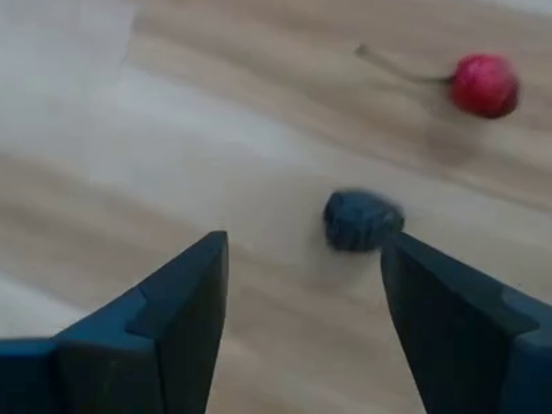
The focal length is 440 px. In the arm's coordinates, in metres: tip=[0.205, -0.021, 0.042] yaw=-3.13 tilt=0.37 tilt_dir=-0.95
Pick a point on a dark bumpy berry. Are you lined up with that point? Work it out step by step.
Dark bumpy berry: at (363, 219)
Where the gripper would land: (325, 219)
Offset right in the image ~ 0.013 m
Offset up in the image ~ 0.001 m
Image right, in the arm's axes = (cos(yaw), sin(yaw)) = (cos(-3.13), sin(-3.13)) = (-1.000, -0.012)
Image up, in the arm's axes = (-sin(yaw), cos(yaw)) = (0.012, -1.000)
Move = offset right * image right + offset up * image up = 0.013 * (-1.000, -0.012) + 0.001 * (0.012, -1.000) = (-0.013, -0.001) m
Goal = tip + move = (0.205, -0.021) + (-0.013, -0.001) = (0.192, -0.022) m
Length of the move = sqrt((-0.013)**2 + (-0.001)**2) = 0.013 m
Lined up (within 0.02 m)? 0.013 < 0.02, so yes
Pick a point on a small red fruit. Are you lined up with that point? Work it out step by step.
Small red fruit: at (485, 85)
Where the gripper would land: (325, 219)
Offset right in the image ~ 0.051 m
Offset up in the image ~ 0.046 m
Image right, in the arm's axes = (cos(yaw), sin(yaw)) = (cos(-3.13), sin(-3.13)) = (-1.000, -0.012)
Image up, in the arm's axes = (-sin(yaw), cos(yaw)) = (0.012, -1.000)
Move = offset right * image right + offset up * image up = 0.051 * (-1.000, -0.012) + 0.046 * (0.012, -1.000) = (-0.050, -0.047) m
Goal = tip + move = (0.205, -0.021) + (-0.050, -0.047) = (0.155, -0.068) m
Length of the move = sqrt((-0.050)**2 + (-0.047)**2) = 0.069 m
Lined up (within 0.02 m)? 0.069 >= 0.02, so no
